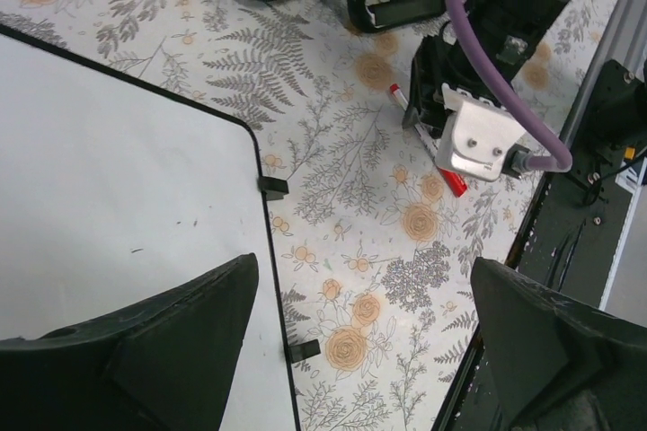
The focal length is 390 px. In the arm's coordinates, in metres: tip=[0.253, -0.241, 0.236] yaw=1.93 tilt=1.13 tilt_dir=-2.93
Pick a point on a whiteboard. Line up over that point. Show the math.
Whiteboard: at (124, 204)
Where the gripper would land: (295, 293)
Offset right in the image ≈ -0.112 m
Offset up in the image ≈ 0.042 m
Image right, in the arm's axes = (cos(yaw), sin(yaw)) = (cos(1.93), sin(1.93)) = (-0.352, 0.936)
Image up, in the arm's axes = (-sin(yaw), cos(yaw)) = (-0.936, -0.352)
Move = offset right * image right + offset up * image up = -0.112 * (-0.352, 0.936) + 0.042 * (-0.936, -0.352) = (0.000, -0.120) m
Target = tip + move = (0.253, -0.241) + (0.000, -0.120) = (0.253, -0.361) m
Length of the move = sqrt(0.000^2 + (-0.120)^2) = 0.120 m
Already lined up (within 0.02 m)? 0.120 >= 0.02, so no
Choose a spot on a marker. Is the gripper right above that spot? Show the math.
Marker: at (399, 96)
Where the gripper would land: (295, 293)
Offset right in the image ≈ 0.103 m
Offset up in the image ≈ 0.214 m
Image right, in the arm's axes = (cos(yaw), sin(yaw)) = (cos(1.93), sin(1.93)) = (-0.352, 0.936)
Image up, in the arm's axes = (-sin(yaw), cos(yaw)) = (-0.936, -0.352)
Move = offset right * image right + offset up * image up = 0.103 * (-0.352, 0.936) + 0.214 * (-0.936, -0.352) = (-0.237, 0.021) m
Target = tip + move = (0.253, -0.241) + (-0.237, 0.021) = (0.016, -0.220) m
Length of the move = sqrt((-0.237)^2 + 0.021^2) = 0.238 m
Lined up (within 0.02 m)? 0.238 >= 0.02, so no
